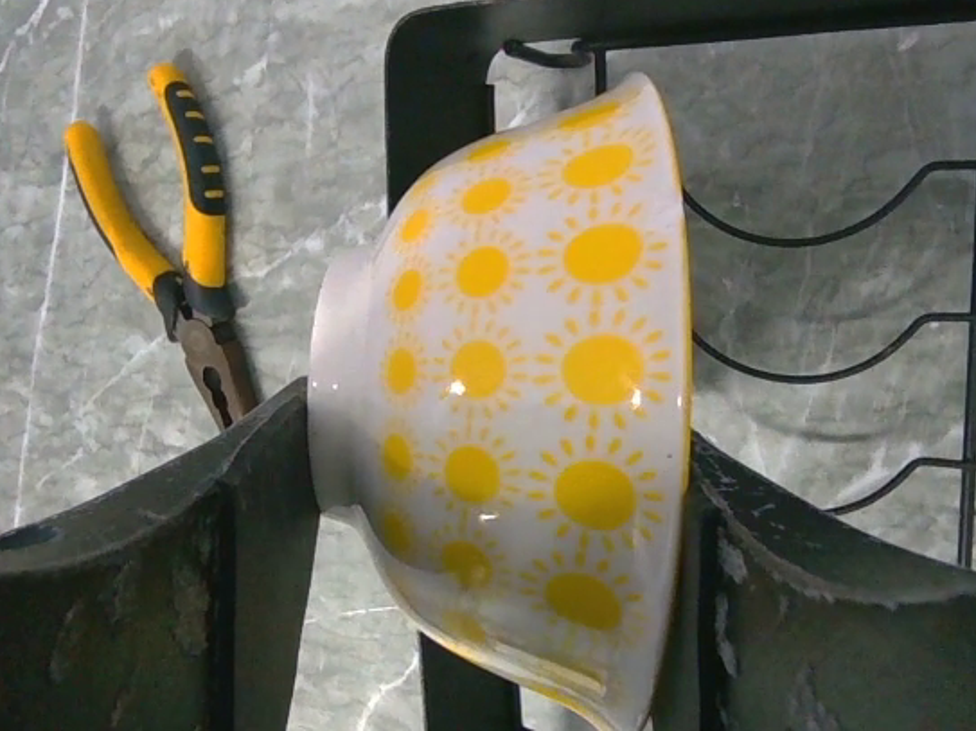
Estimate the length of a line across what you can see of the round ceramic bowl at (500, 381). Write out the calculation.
Physical span ≈ 8.1 cm
Edges: (490, 668), (508, 131)
Apparent span = √((508 − 490)² + (668 − 131)²) = 537 px
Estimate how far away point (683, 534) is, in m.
0.092
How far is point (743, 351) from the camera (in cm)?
22.3
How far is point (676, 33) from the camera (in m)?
0.195
